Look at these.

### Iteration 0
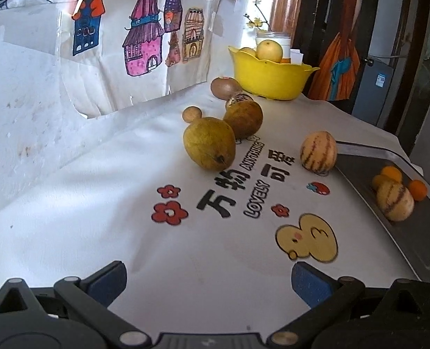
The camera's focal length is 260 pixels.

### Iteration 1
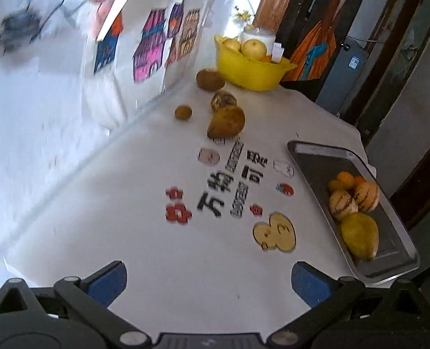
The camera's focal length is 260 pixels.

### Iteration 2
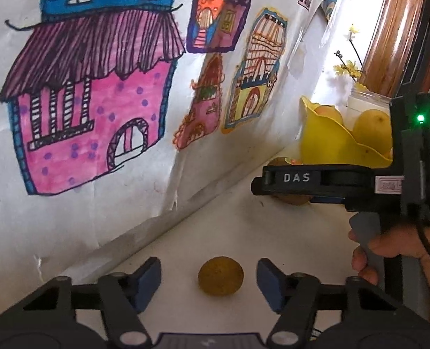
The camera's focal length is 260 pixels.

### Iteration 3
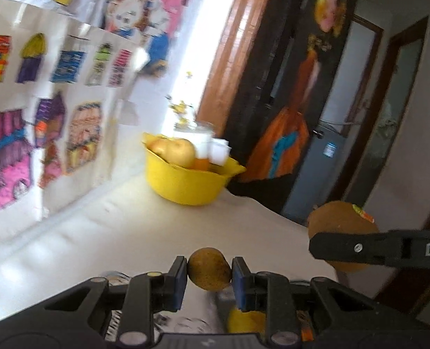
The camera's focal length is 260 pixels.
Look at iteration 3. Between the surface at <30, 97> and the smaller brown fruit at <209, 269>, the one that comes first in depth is the smaller brown fruit at <209, 269>.
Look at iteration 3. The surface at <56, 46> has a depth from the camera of twenty-two centimetres.
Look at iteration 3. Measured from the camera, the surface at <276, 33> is seventy-three centimetres away.
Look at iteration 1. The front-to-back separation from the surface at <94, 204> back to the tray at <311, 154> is twenty-three centimetres.
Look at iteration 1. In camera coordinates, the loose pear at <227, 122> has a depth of forty-one centimetres.
